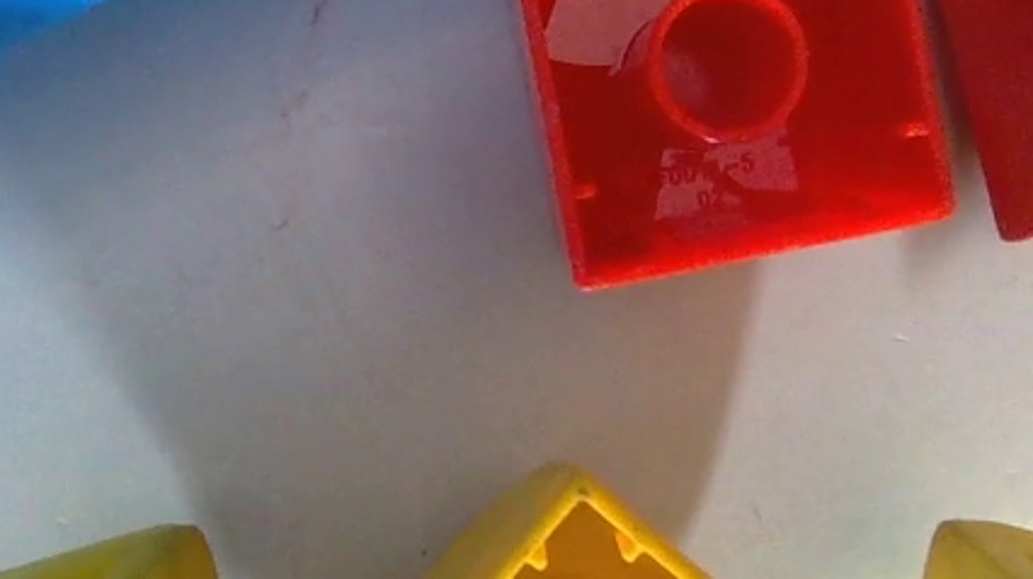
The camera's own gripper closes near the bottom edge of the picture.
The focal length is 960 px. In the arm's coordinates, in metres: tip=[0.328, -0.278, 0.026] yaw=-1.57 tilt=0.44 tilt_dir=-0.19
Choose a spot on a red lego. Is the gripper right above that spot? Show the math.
Red lego: at (733, 81)
Going straight down, the gripper lands at: (570, 573)
Error right in the picture ~ 0.015 m
Error up in the picture ~ 0.047 m
Picture right, in the arm's axes = (cos(yaw), sin(yaw)) = (cos(-1.57), sin(-1.57)) = (0.001, -1.000)
Picture up, in the arm's axes = (-sin(yaw), cos(yaw)) = (1.000, 0.001)
Move = error right * picture right + error up * picture up = 0.015 * (0.001, -1.000) + 0.047 * (1.000, 0.001) = (0.047, -0.015) m
Target = tip + move = (0.328, -0.278) + (0.047, -0.015) = (0.375, -0.293) m
Distance to move = sqrt(0.047**2 + (-0.015)**2) = 0.049 m
Lined up (within 0.02 m)? 0.049 >= 0.02, so no
